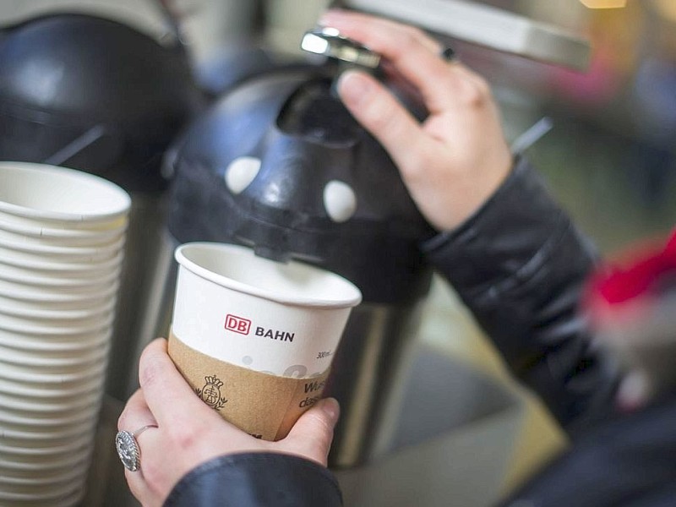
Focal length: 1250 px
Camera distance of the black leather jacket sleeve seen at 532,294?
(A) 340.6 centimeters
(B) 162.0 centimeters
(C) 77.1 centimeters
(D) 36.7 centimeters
C
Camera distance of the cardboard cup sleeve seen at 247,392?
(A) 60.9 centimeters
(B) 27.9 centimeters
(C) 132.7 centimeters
A
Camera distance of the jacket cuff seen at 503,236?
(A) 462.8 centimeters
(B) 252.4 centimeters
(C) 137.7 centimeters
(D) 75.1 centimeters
D
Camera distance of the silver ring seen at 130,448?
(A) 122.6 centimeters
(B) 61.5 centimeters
B
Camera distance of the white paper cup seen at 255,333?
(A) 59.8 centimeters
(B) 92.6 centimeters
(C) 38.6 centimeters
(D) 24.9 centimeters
A
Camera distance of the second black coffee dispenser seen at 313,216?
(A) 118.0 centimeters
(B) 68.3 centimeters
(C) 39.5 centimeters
B
